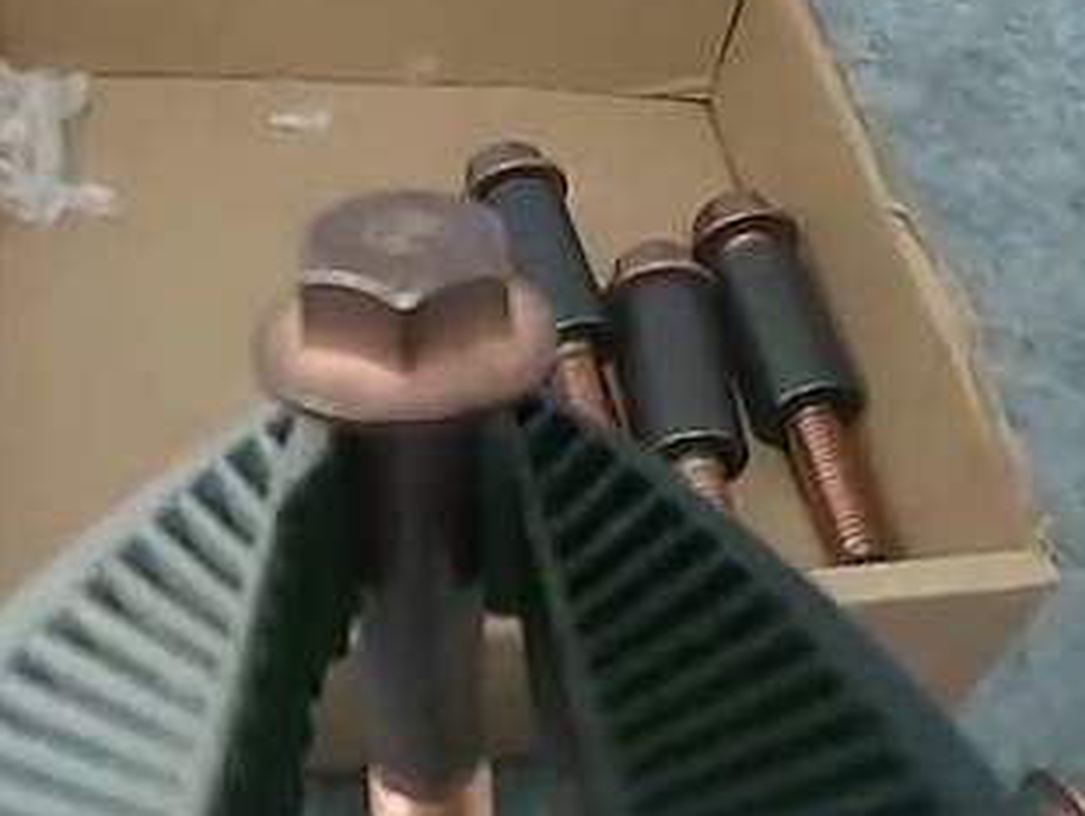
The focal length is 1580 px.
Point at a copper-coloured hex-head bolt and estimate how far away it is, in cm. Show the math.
Position in the image: (792, 369)
Opposite edges: (743, 401), (849, 356)
Size in pixels = sqrt((849 - 743)**2 + (401 - 356)**2) = 115 px
Real size ~ 2.0 cm
Depth = focal length * real size / size in pixels = 1580 * 2.0 / 115 = 27.5 cm
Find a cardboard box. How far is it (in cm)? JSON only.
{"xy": [288, 57], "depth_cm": 31.6}
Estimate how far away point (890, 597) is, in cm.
20.6
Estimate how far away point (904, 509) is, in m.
0.253
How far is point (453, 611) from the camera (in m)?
0.120
